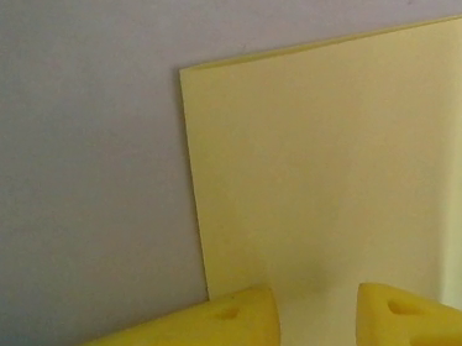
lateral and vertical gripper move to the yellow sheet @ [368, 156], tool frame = right 1.2 cm / up 2.5 cm
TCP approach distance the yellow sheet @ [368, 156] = 1.6 cm
